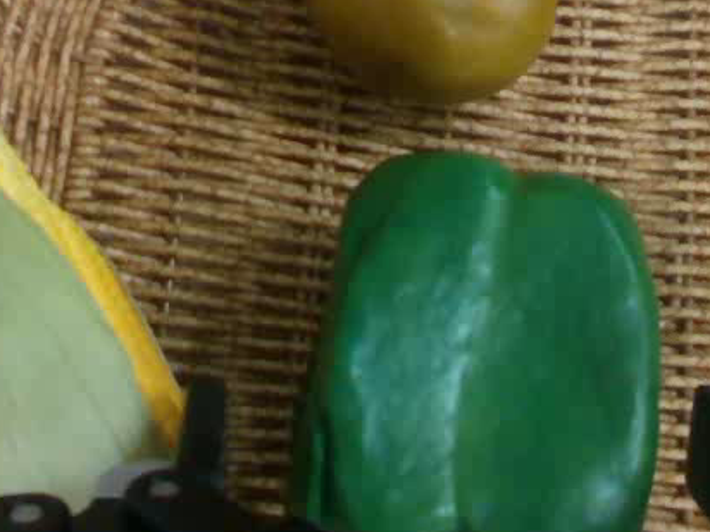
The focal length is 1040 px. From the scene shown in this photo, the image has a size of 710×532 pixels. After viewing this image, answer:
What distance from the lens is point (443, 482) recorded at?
177mm

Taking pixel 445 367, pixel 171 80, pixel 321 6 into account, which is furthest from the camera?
pixel 171 80

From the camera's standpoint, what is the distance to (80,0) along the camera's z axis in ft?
0.833

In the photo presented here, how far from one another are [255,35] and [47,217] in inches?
3.05

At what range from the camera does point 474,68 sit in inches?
8.76

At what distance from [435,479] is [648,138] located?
4.70 inches

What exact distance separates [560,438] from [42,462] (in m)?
0.089

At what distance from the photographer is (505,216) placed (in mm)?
191

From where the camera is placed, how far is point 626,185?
0.837 ft

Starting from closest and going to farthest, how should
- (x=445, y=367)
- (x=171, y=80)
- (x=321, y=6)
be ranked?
1. (x=445, y=367)
2. (x=321, y=6)
3. (x=171, y=80)

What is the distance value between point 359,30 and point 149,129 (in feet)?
0.204

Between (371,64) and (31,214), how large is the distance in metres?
0.079

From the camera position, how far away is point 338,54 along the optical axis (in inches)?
9.10

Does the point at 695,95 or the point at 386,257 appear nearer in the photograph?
the point at 386,257

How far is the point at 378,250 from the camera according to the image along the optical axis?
0.189 metres

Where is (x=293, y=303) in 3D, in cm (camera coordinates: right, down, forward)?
(-1.4, 0.9, 24.5)

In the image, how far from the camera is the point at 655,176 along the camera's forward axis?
256mm

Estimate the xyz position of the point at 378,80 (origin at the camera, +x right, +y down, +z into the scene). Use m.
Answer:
(0.005, -0.041, 0.231)

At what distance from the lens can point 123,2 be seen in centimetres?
25.7

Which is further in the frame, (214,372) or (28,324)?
(214,372)

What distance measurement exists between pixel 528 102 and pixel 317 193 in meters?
0.057

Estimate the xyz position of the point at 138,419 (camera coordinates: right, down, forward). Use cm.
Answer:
(-3.9, 2.8, 18.8)
